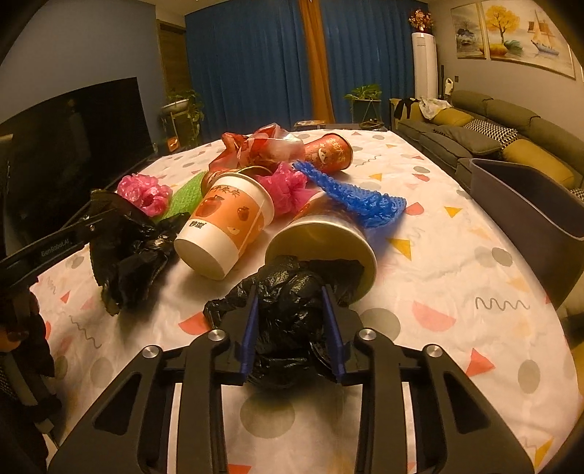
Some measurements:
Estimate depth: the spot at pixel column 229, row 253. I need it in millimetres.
175 millimetres
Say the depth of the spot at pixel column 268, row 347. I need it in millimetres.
106 millimetres
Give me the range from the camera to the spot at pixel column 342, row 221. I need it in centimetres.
13.2 centimetres
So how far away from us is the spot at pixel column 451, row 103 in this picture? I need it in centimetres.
189.3 centimetres
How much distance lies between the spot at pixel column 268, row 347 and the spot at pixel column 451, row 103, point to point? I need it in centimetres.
320.5 centimetres
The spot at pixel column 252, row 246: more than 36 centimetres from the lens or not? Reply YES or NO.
NO
